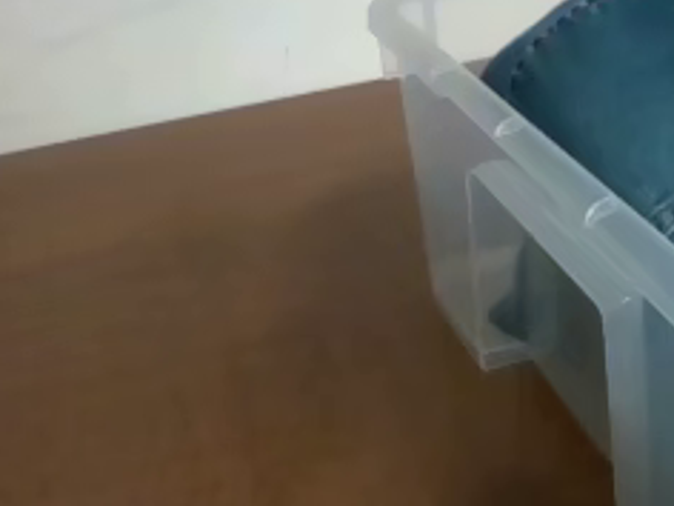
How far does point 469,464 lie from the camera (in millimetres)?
342

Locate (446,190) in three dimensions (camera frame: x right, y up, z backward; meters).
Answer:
(0.041, 0.024, -0.352)

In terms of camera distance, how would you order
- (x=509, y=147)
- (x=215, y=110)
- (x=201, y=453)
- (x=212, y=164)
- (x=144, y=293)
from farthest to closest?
(x=215, y=110), (x=212, y=164), (x=144, y=293), (x=201, y=453), (x=509, y=147)

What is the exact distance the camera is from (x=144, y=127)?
622 mm

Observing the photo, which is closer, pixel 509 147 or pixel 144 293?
pixel 509 147

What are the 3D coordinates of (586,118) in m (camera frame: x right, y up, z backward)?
(0.086, 0.046, -0.319)

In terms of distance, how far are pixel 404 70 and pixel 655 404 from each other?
152mm

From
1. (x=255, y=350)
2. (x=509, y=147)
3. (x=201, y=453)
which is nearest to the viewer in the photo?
(x=509, y=147)

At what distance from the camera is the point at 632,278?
0.692 feet

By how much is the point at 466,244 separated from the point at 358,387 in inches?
2.94

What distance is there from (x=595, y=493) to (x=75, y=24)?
42.3cm

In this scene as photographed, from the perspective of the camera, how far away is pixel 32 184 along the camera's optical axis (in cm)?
56.1

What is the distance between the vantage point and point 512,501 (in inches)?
12.80

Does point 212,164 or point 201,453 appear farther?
point 212,164

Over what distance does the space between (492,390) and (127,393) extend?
150 millimetres

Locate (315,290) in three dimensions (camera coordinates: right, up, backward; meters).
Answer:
(-0.010, -0.017, -0.441)

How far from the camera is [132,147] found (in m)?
0.592

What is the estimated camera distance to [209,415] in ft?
1.227

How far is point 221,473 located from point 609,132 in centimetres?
18.4

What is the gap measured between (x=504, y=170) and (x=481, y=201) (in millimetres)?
53

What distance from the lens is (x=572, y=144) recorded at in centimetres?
31.6

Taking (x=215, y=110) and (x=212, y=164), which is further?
(x=215, y=110)

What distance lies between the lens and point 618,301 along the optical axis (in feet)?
0.713
